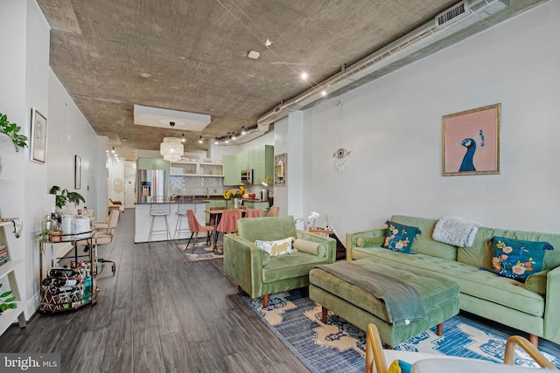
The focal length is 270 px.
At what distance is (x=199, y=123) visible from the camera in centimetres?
691

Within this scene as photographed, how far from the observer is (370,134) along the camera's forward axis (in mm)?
4762

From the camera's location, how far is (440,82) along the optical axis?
369 cm

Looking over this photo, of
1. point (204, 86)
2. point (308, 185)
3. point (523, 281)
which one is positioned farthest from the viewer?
point (308, 185)

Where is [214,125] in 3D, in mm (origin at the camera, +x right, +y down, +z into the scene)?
(-1939, -1822, 7988)

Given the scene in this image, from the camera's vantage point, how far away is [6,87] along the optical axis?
258cm

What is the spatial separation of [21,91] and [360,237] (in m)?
4.32

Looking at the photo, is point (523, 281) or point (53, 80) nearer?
point (523, 281)

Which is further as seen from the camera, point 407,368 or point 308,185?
point 308,185

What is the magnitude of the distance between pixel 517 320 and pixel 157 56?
513cm

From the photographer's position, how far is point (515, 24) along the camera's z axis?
2963 millimetres

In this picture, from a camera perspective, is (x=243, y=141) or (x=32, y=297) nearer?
(x=32, y=297)

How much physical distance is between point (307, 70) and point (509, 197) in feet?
10.7

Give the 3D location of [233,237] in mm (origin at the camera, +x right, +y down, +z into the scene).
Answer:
(-618, 670, 3545)

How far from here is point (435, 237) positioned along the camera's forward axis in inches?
135

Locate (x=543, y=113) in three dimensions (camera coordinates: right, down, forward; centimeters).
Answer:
(274, -75, 279)

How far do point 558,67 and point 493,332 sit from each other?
269cm

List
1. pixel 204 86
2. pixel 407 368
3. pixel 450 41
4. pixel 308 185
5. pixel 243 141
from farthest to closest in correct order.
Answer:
1. pixel 243 141
2. pixel 308 185
3. pixel 204 86
4. pixel 450 41
5. pixel 407 368

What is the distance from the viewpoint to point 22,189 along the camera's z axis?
8.57ft

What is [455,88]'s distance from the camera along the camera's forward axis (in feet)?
11.6

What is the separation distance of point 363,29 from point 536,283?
3137 millimetres

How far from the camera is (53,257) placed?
3514mm

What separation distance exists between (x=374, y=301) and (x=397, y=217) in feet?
7.50
